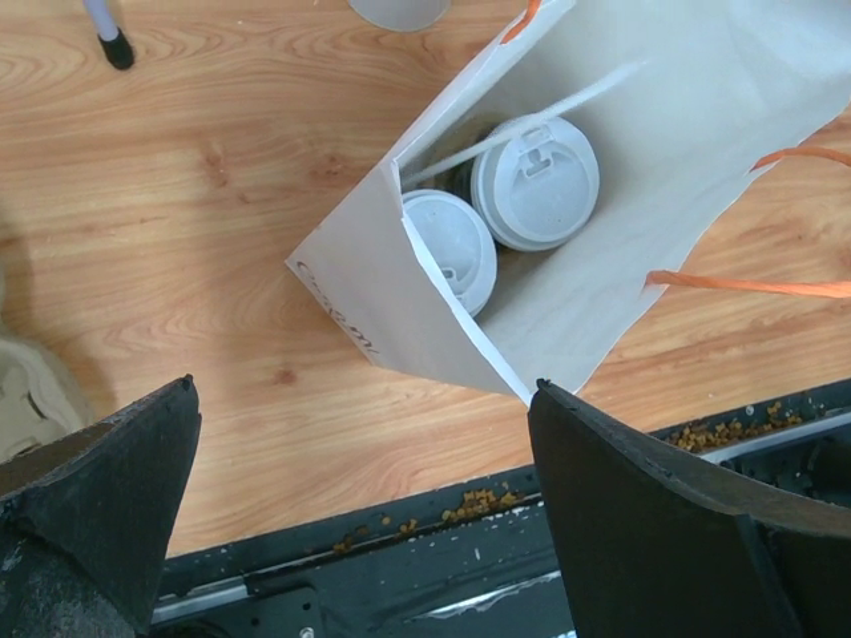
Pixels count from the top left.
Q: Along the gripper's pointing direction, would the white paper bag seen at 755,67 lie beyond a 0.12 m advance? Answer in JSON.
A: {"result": true}
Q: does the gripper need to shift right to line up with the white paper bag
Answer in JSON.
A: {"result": true}
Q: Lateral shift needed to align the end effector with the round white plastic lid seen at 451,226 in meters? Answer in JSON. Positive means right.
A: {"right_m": 0.051}
